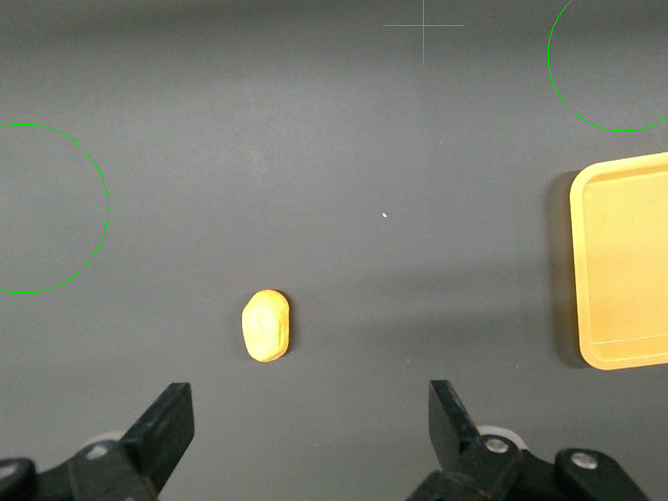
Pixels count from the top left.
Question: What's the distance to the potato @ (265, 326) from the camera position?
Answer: 500 mm

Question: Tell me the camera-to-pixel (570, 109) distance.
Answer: 493 mm

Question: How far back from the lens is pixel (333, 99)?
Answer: 505 mm

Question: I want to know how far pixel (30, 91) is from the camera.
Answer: 520 mm

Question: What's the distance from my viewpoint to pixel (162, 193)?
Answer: 534 mm

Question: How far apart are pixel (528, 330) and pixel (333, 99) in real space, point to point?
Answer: 397 mm

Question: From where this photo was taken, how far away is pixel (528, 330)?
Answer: 542 mm

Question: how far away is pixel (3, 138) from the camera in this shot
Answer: 532 mm

